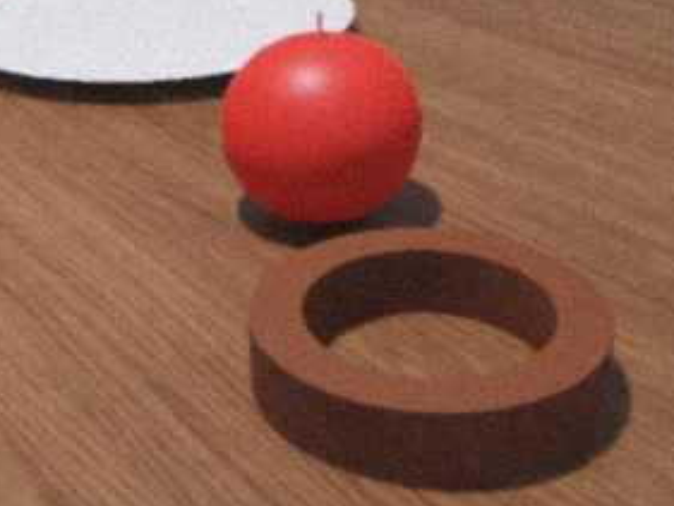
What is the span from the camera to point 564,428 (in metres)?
0.343

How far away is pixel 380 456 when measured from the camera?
336mm

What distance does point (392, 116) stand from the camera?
0.444 metres

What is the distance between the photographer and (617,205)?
49.3 centimetres

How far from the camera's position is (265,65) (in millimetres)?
448

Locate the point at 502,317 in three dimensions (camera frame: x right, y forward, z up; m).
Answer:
(0.053, 0.407, -0.021)

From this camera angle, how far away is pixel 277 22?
2.275 feet

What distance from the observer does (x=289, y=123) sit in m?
0.436

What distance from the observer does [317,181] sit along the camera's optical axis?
44.2 centimetres

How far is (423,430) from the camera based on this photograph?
32.9 cm

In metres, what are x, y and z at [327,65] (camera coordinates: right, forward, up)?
(-0.004, 0.441, 0.067)
